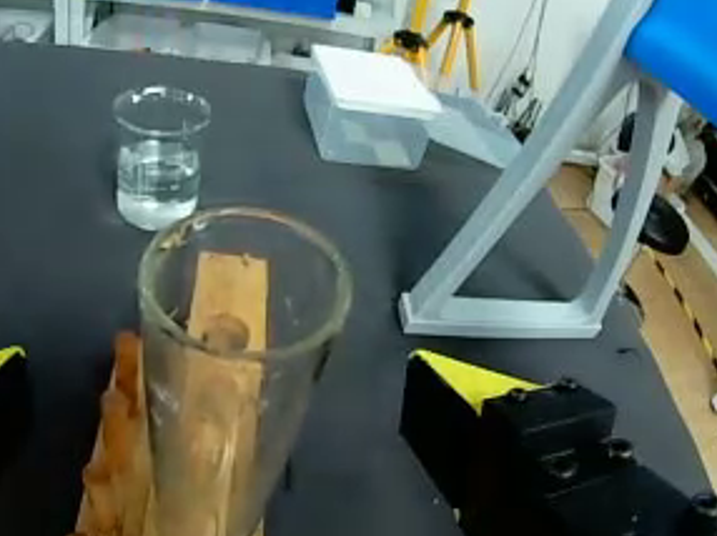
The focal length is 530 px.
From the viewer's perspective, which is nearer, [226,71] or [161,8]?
[226,71]

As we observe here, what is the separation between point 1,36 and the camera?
4.935 ft

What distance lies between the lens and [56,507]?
0.638 feet

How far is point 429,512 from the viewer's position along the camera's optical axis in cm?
25.3

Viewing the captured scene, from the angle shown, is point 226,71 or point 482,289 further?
point 226,71

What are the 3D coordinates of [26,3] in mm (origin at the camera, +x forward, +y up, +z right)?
(1582, 1026, -1275)

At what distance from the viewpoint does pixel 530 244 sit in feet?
1.497

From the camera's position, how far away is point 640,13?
0.215 metres

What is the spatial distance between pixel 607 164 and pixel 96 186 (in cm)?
219.2

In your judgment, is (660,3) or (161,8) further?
(161,8)

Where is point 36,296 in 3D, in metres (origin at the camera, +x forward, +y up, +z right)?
(0.273, -0.023, -0.188)

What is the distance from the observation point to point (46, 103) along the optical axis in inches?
16.63

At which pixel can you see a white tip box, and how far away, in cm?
[372,106], 43.9 cm

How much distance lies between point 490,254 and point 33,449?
1.159ft

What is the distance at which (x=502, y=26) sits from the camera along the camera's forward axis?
2.265 m

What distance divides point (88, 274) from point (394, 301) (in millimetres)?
201

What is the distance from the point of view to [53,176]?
35.4cm

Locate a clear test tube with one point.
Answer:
(239, 386)

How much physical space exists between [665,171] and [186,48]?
205.5 centimetres
